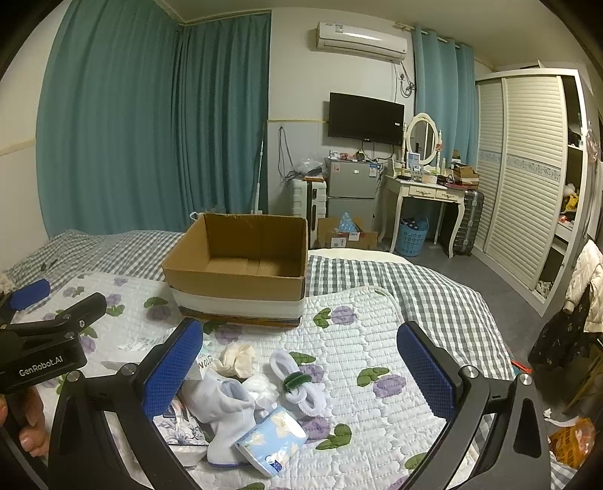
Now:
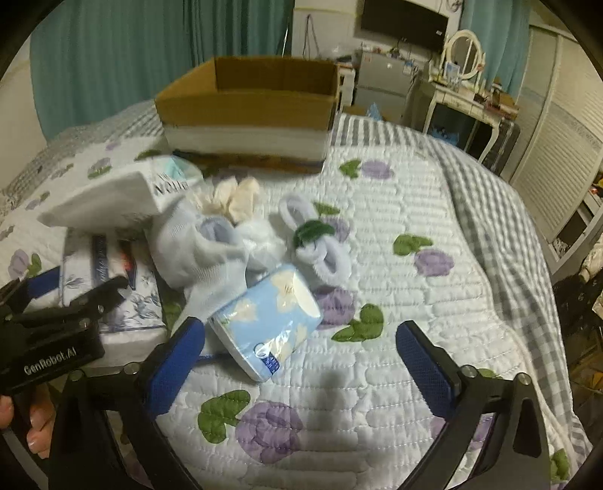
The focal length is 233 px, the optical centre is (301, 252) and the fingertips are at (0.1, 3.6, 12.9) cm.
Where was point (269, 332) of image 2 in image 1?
[273, 449]
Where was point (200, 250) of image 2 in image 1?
[225, 404]
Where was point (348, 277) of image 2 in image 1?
[323, 408]
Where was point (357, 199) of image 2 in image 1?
[328, 345]
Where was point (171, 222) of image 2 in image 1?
[201, 384]
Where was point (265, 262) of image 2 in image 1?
[265, 405]
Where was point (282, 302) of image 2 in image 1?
[280, 431]
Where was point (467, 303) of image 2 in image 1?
[417, 409]
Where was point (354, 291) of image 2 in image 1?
[329, 416]
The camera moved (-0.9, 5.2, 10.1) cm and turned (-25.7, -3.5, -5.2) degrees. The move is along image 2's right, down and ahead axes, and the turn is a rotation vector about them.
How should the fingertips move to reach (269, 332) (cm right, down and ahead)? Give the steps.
In image 1: (273, 449)
Lens distortion: too large to triangulate
Depth ~ 14.0 cm
Right of the camera ~ -2.0 cm
Down from the camera ~ 5.0 cm
From the fingertips = (right, down, depth) - fingertips = (-2.0, 5.0, 14.0) - (0.1, 3.6, 12.9) = (-2.1, 1.4, 1.1) cm
Would closing now pinch that exact spot? maybe
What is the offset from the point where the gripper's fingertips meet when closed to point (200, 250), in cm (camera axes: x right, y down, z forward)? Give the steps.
In image 1: (225, 404)
Lens distortion: too large to triangulate
Depth ~ 14.6 cm
Right of the camera ~ -6.8 cm
Down from the camera ~ -0.1 cm
From the fingertips = (right, down, depth) - fingertips = (-6.8, -0.1, 14.6) - (0.1, 3.6, 12.9) = (-6.9, -3.7, 1.7) cm
Would closing now pinch that exact spot? no
